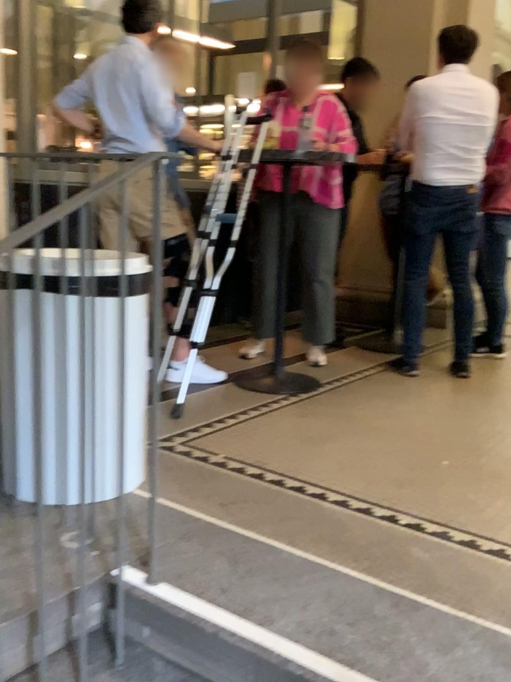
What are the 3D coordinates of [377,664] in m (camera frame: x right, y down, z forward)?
(0.25, 0.65, 1.52)

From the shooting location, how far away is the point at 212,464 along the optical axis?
2.58 meters

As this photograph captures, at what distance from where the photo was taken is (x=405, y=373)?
397 centimetres

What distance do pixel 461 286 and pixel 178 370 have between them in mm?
1718

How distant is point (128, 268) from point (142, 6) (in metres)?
1.88

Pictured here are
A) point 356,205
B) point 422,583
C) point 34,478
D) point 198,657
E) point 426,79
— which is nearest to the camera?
point 198,657

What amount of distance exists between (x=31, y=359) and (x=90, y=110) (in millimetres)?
1805

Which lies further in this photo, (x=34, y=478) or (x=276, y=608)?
(x=34, y=478)

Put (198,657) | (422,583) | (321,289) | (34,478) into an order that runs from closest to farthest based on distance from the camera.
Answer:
(198,657) → (422,583) → (34,478) → (321,289)

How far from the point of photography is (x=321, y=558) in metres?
1.94

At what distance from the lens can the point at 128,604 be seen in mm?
1751

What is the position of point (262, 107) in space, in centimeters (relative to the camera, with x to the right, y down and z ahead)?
(4, -131, 419)

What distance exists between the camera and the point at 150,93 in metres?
3.34

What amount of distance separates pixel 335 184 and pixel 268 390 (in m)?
1.09

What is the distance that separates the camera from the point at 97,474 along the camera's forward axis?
2212 millimetres

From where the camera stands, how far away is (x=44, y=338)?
210 cm

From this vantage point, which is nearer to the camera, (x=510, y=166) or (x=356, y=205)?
(x=510, y=166)

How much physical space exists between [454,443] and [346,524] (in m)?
0.90

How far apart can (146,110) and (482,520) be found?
224cm

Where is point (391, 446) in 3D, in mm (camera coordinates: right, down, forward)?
(512, 399, 2833)

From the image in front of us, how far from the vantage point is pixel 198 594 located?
1.75m

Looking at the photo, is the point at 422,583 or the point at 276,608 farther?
the point at 422,583

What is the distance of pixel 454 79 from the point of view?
378 cm
